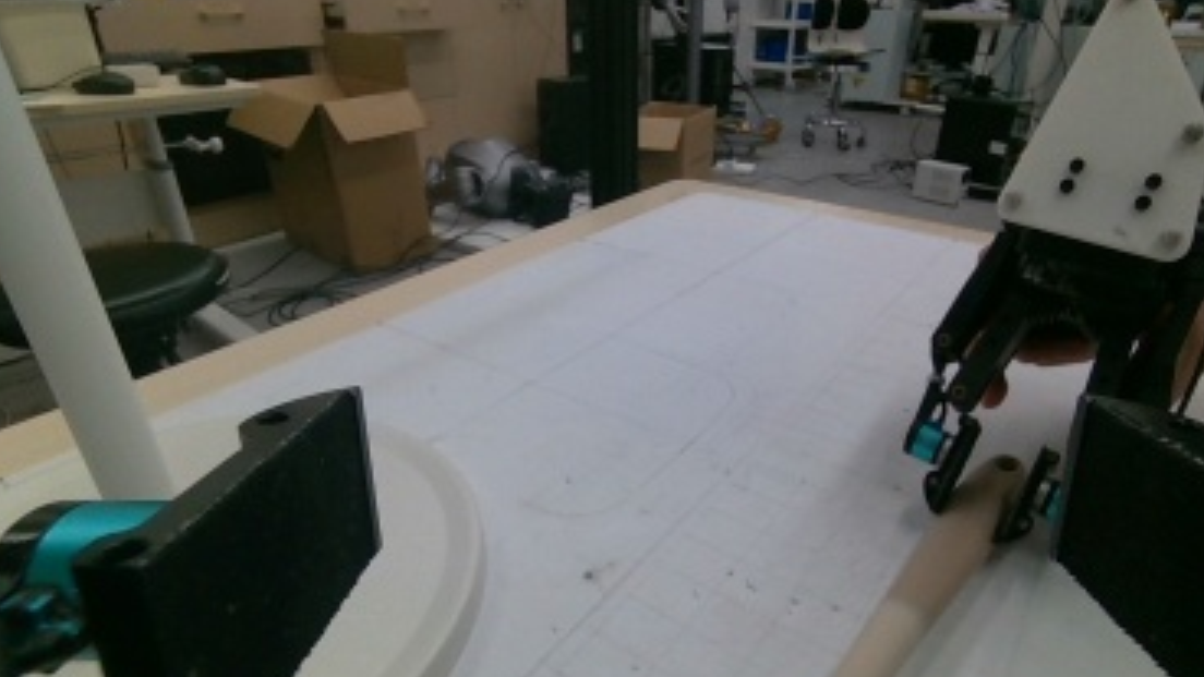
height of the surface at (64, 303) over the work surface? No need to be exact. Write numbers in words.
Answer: One hundred ten millimetres
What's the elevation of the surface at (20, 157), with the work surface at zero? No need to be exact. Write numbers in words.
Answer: One hundred forty-nine millimetres
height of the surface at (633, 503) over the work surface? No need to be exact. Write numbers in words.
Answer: Zero millimetres
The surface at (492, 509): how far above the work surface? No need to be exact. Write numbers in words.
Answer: Zero millimetres
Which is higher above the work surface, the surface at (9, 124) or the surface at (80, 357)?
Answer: The surface at (9, 124)
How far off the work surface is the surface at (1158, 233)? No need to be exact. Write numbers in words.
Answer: One hundred twenty-four millimetres
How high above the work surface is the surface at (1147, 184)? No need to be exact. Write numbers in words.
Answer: One hundred thirty-eight millimetres
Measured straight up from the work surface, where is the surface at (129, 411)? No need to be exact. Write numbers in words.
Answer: Seventy-two millimetres
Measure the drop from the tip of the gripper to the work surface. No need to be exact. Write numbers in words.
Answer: One hundred twenty-eight millimetres
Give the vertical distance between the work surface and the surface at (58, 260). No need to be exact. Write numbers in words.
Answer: One hundred twenty-two millimetres
